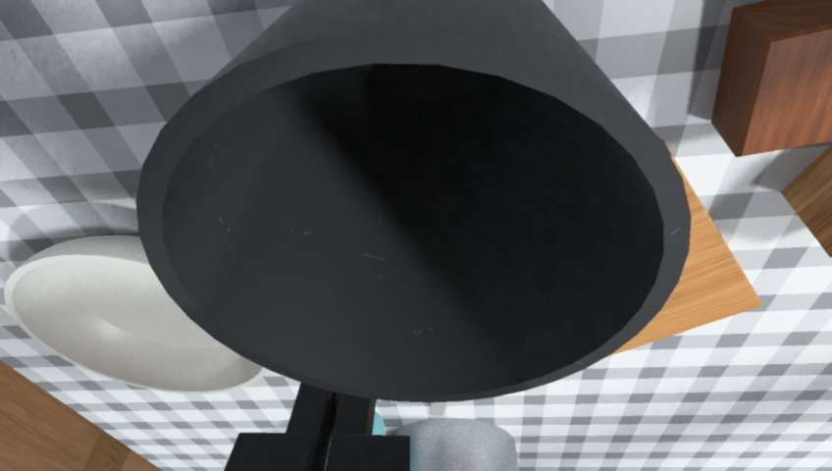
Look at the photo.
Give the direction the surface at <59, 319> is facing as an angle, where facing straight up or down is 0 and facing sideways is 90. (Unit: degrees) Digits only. 61
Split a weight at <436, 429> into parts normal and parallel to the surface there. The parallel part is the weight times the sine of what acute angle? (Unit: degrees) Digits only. 87
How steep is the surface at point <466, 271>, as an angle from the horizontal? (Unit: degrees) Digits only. 83
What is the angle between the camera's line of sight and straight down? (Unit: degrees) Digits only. 46
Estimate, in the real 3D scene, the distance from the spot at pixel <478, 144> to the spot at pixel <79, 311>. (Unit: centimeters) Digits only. 21.6
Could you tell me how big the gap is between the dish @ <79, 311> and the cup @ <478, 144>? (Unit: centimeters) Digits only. 9.4
